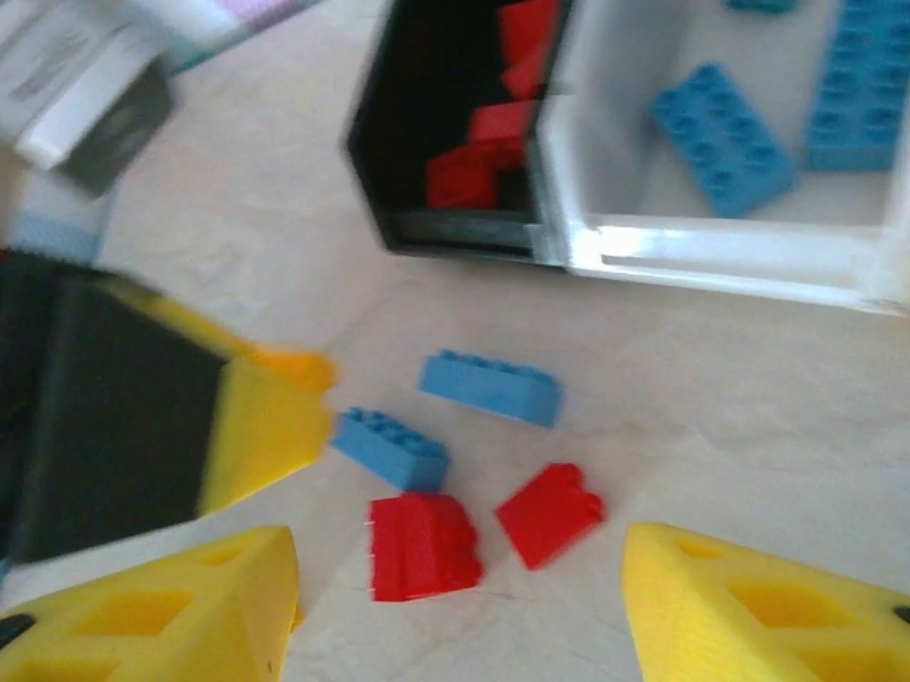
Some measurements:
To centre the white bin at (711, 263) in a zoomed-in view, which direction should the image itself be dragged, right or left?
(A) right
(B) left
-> B
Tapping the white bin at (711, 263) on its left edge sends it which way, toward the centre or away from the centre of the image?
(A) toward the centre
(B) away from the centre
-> B
